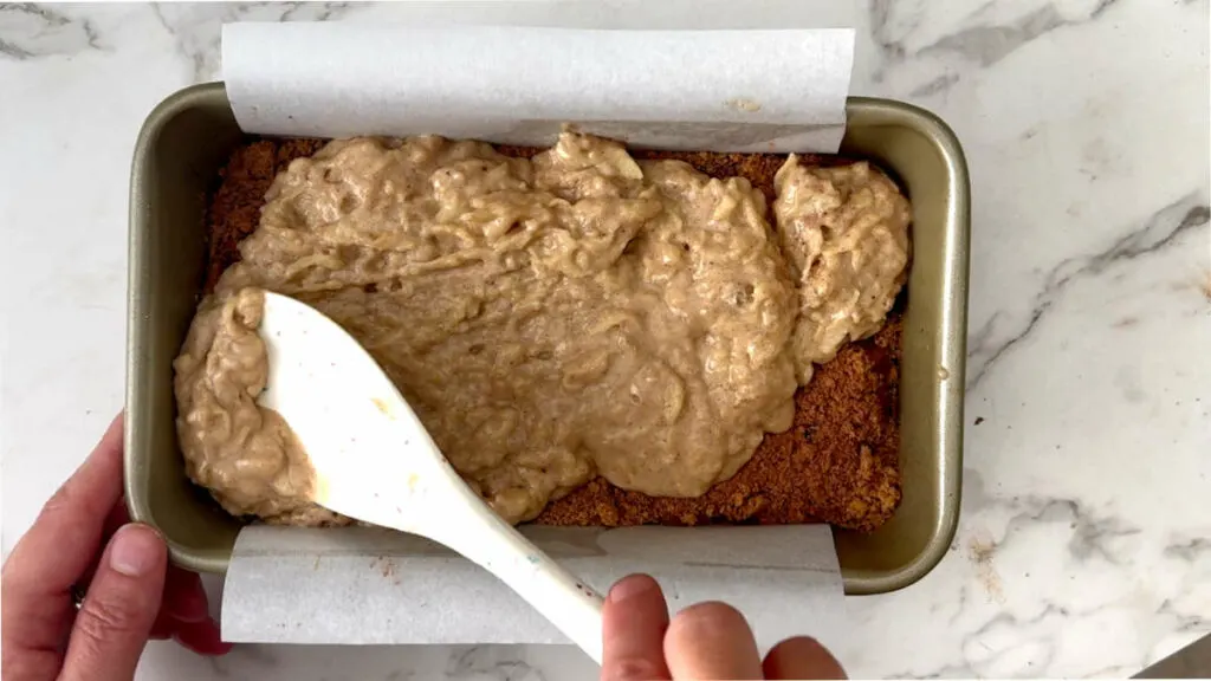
Measure how far pixel [110, 14] and the parchment paper near [532, 112] are from each other. [cm] Number only.
15.0
Depth check: is pixel [82, 294] in front of the white spatula near [400, 464] from the camera's point of view? Answer yes or no.
no
Range to pixel [110, 14]? [cm] Number only.
44.7
From the camera, how far is the loaf pan near [870, 137]? [cm] Number only.
40.6
